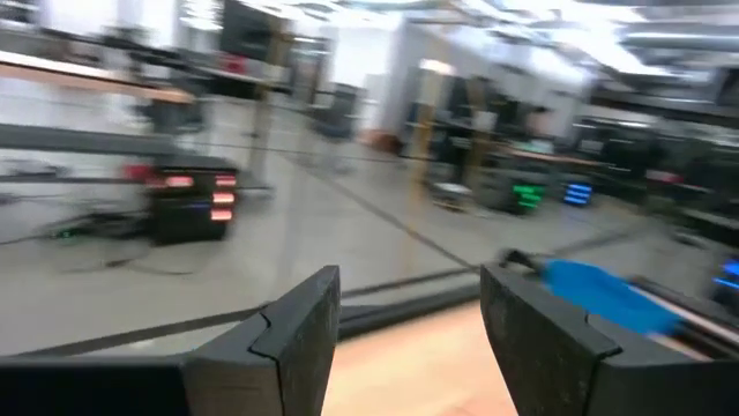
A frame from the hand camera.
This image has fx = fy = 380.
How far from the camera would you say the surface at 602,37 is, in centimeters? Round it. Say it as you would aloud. four hundred seventy centimetres
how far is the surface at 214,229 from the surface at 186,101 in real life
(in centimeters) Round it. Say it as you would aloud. eighty-three centimetres
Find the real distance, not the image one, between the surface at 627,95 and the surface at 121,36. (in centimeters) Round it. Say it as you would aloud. five hundred thirty-five centimetres
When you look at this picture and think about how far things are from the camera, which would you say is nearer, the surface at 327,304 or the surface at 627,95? the surface at 327,304
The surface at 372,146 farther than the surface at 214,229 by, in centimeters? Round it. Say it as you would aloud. three hundred sixty-six centimetres
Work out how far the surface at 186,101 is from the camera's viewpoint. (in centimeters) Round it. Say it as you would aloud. two hundred thirty-five centimetres
